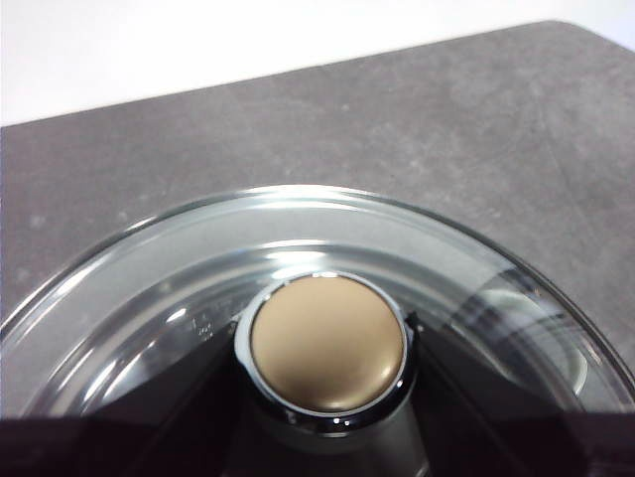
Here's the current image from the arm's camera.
Input: Depth to the surface at <236, 443>, please.
A) 19 cm B) 7 cm C) 11 cm
Output: C)
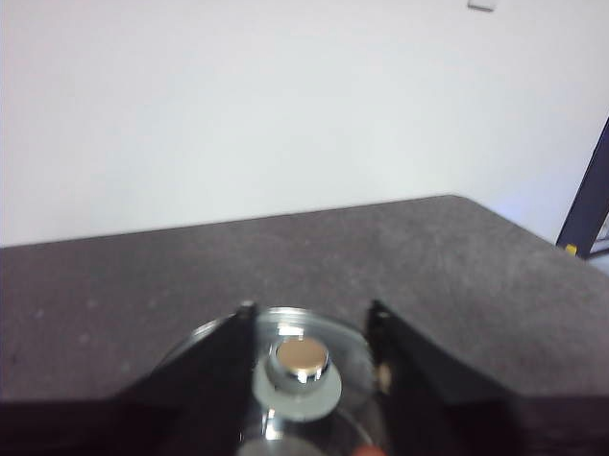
Input: Depth to the surface at <488, 180>, please.
A) 81 cm B) 124 cm
Output: B)
